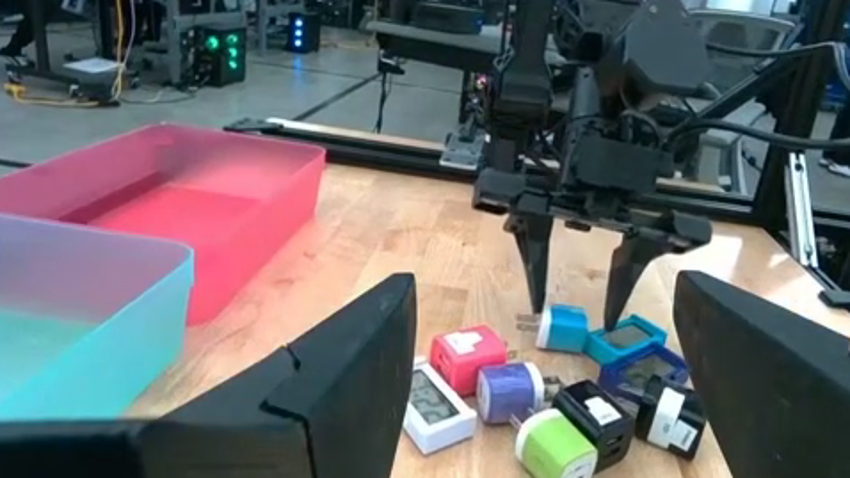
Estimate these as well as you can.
**Question:** How far forward of the tool tip is the teal bin at 52,301, along the tool axis? [millimetres] Reply in plain English.
**Answer:** The axial distance from the jaws to the teal bin at 52,301 is 238 mm.

**Question:** My hand camera: how far up or down to the teal bin at 52,301 from my aim? [millimetres] Reply in plain English.
**Answer:** For the arm to point straight at the teal bin at 52,301, its up/down shift in the gripper's own frame is 145 mm down.

**Question:** Need to know: does aligning with the teal bin at 52,301 require a leftward move of the jaws? Write 1 for yes and 0 for no.
**Answer:** 1

